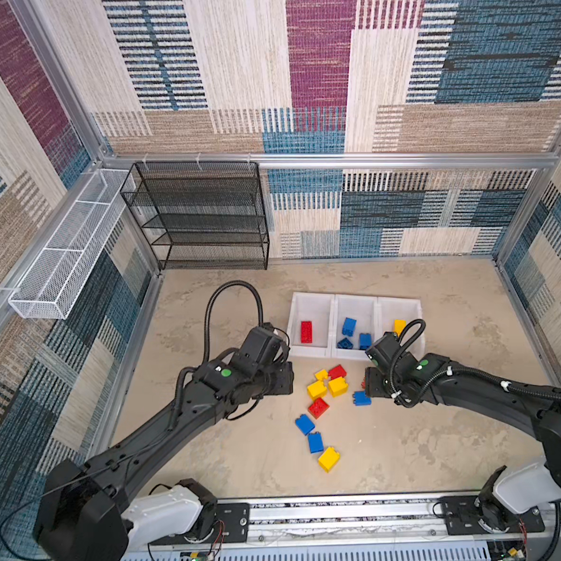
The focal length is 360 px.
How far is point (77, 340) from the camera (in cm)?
85.9
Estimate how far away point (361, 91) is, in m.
0.84
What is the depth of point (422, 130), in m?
0.93
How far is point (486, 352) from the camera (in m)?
1.00
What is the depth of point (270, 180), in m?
1.03
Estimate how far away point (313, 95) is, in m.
0.84
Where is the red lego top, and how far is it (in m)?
(338, 372), 0.957 m
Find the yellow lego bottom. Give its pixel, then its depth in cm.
(329, 458), 81.0 cm
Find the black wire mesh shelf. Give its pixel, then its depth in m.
(189, 215), 1.113 m
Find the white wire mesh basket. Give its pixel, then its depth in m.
(52, 289), 0.712 m
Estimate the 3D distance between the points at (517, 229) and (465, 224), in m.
0.16
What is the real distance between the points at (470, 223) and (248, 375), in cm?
90.6
